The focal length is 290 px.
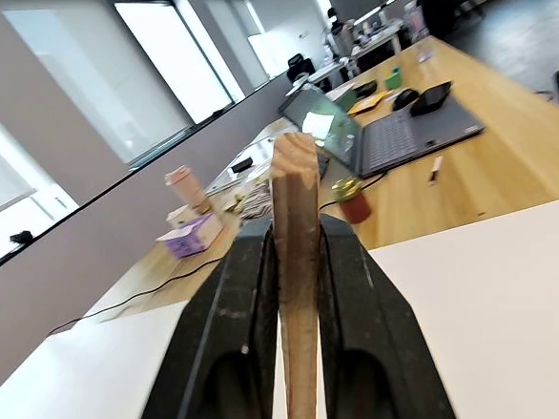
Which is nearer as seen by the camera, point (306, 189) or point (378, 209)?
point (306, 189)

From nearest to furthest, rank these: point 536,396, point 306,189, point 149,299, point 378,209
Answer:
1. point 306,189
2. point 536,396
3. point 378,209
4. point 149,299

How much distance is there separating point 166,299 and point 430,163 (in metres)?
0.64

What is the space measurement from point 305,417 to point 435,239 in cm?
32.2

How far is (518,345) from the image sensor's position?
0.22 metres

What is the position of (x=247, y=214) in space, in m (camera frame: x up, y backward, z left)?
(-0.013, -0.783, 0.085)

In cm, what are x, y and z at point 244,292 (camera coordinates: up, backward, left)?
(-1.8, -6.4, 0.8)

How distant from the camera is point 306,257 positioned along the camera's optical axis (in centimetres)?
8.2

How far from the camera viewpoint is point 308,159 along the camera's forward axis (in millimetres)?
76

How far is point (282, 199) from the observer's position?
76mm

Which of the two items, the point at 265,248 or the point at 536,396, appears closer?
the point at 265,248

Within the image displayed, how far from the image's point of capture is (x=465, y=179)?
1.506ft

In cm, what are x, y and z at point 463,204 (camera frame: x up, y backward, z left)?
(0.7, -41.4, -26.8)

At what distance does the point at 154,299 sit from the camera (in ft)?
2.34

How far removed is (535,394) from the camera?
19.3cm

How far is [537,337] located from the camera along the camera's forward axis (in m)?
0.22

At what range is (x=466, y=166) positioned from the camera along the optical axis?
484mm

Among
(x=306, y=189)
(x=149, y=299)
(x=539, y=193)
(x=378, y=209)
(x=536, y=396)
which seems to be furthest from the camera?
(x=149, y=299)

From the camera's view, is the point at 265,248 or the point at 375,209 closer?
the point at 265,248

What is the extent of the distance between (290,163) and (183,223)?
35.11 inches

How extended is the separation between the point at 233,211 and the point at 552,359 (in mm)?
840

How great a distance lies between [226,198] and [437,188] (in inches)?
31.16

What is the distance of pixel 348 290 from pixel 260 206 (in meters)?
0.70
